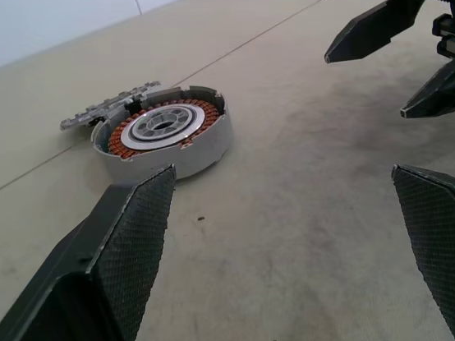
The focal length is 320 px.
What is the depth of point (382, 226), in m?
0.146
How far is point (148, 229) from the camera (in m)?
0.081
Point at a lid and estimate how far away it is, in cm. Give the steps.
Location: (95, 112)
Edge pixels: (61, 129), (159, 84)
Size in pixels = √((159 − 61)² + (129 − 84)²) = 108 px
Real size ≈ 9.1 cm
Depth = focal length × real size / size in pixels = 320 × 9.1 / 108 = 27.0 cm
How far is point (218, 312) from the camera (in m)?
0.127
